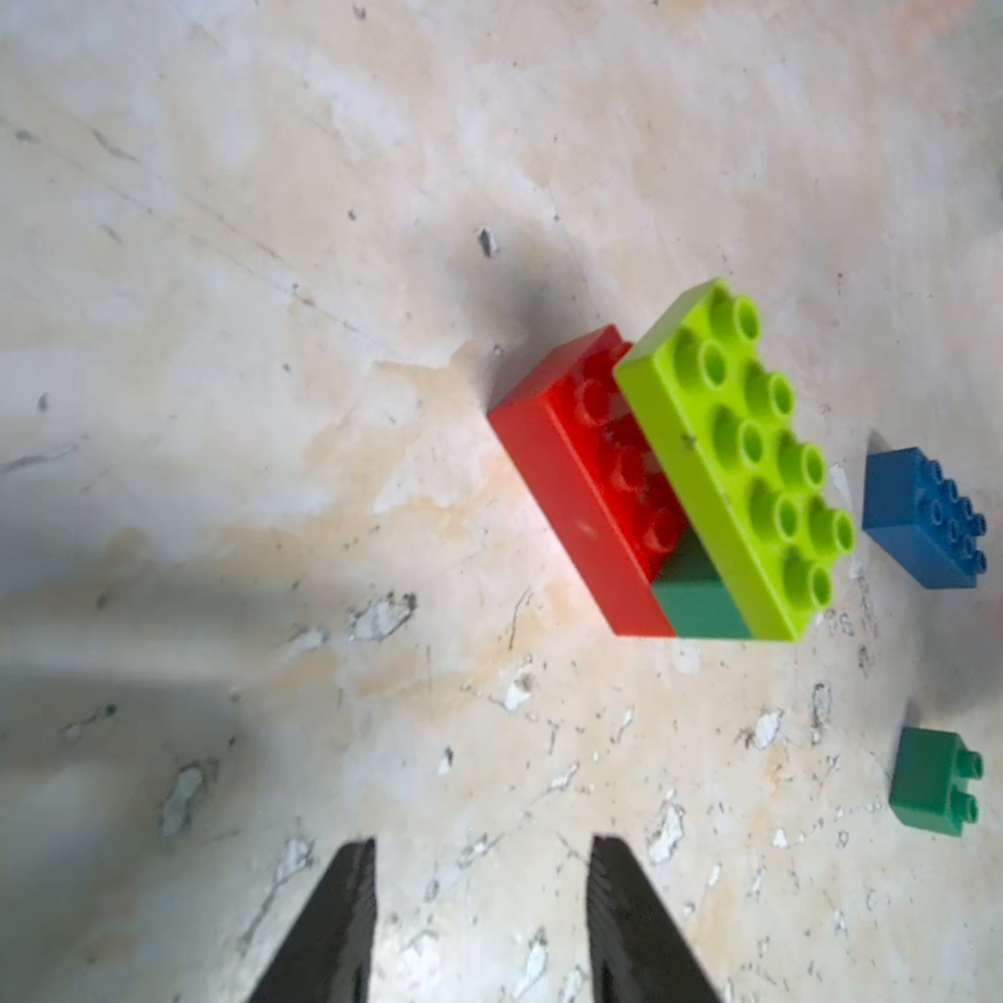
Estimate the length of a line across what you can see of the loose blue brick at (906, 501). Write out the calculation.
Real size ~ 6.6 cm
Opposite edges: (866, 464), (981, 572)
Apparent size = sqrt((981 - 866)**2 + (572 - 464)**2) = 158 px
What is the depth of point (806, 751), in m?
0.221
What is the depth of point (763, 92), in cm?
26.1
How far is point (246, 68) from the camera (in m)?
0.129
